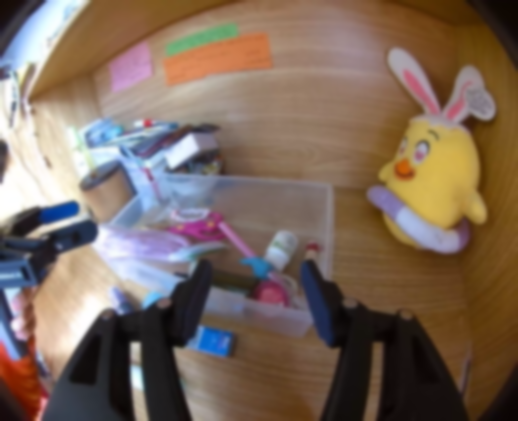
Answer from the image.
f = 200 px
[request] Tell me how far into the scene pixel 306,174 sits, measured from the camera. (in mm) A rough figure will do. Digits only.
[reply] 349
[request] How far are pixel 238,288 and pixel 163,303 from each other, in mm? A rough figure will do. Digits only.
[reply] 105
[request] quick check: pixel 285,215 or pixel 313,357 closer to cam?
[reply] pixel 313,357
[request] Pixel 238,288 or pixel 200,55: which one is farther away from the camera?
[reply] pixel 200,55
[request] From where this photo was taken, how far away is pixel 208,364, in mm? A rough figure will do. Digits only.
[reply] 149
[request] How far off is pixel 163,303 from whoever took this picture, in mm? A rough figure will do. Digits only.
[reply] 72
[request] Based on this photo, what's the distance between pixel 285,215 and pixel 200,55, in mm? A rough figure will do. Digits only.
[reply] 304
